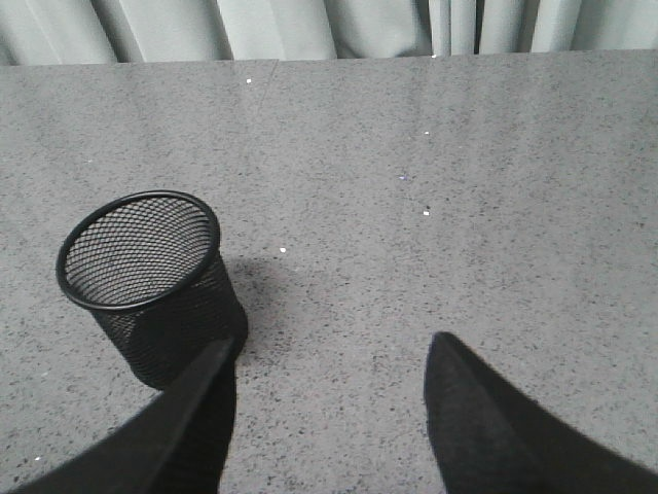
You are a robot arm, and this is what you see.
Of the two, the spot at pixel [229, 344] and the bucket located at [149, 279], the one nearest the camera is the spot at pixel [229, 344].
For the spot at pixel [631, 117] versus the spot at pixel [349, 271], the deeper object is the spot at pixel [631, 117].
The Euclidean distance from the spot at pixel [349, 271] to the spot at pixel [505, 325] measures 11.6 cm.
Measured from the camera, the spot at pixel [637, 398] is 29.3 cm away.
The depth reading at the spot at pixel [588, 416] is 28.8 cm.
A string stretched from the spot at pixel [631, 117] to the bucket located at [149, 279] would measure 44.6 cm.
